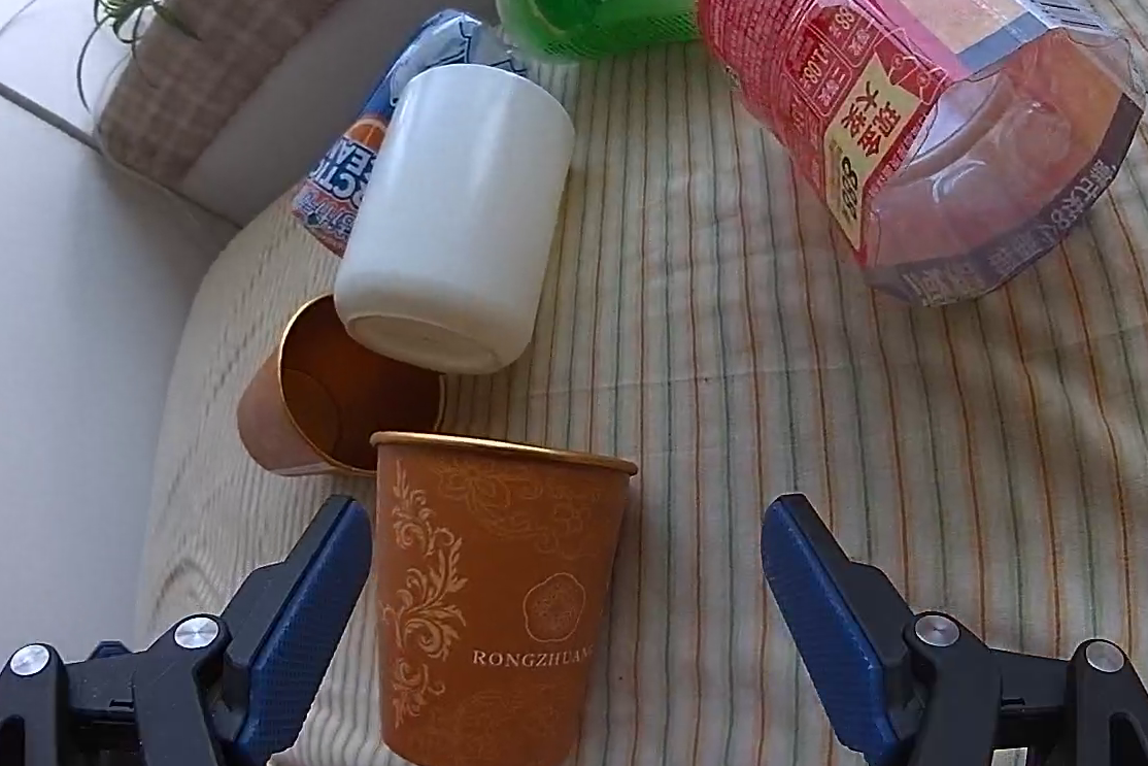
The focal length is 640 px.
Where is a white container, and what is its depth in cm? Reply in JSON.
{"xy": [438, 285], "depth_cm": 18.6}
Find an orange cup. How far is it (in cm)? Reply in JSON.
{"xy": [496, 540], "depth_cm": 13.4}
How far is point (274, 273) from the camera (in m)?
0.438
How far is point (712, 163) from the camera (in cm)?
21.1
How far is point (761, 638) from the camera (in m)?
0.140
